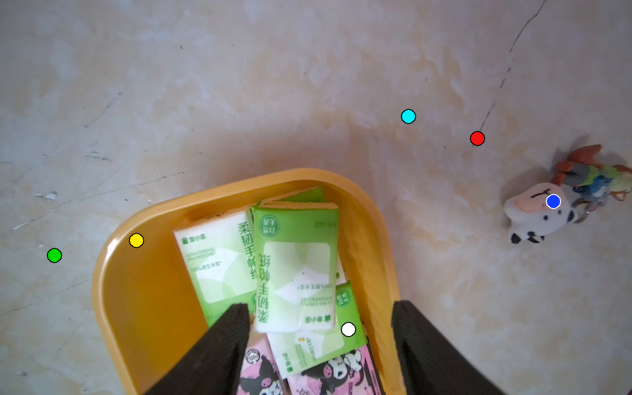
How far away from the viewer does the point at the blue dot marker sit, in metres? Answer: 0.187 m
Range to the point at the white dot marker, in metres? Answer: 0.174 m
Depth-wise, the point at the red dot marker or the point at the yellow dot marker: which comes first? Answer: The point at the yellow dot marker
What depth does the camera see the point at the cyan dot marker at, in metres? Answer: 0.190 m
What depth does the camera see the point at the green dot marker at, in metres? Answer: 0.171 m
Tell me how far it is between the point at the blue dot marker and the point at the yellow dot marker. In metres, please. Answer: 0.309 m
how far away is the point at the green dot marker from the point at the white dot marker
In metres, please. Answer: 0.234 m
